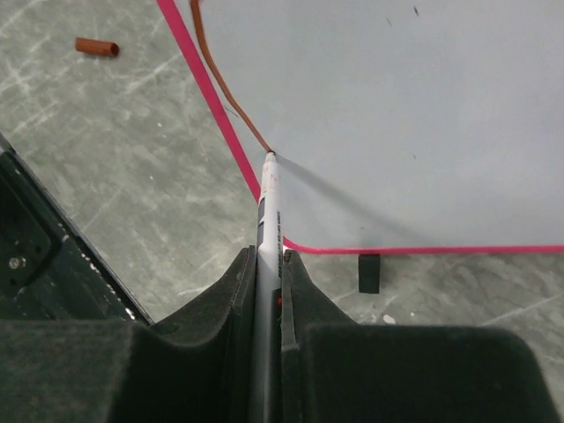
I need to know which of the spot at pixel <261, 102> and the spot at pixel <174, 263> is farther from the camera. The spot at pixel <174, 263>
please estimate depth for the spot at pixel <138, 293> 31.3 centimeters
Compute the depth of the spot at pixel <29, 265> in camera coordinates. 33.5 centimeters
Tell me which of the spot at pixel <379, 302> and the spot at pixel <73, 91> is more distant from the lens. The spot at pixel <73, 91>
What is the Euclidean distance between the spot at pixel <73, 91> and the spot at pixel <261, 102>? 27.6 centimeters
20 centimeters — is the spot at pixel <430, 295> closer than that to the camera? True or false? False
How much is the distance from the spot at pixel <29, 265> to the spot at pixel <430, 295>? 33.1 centimeters
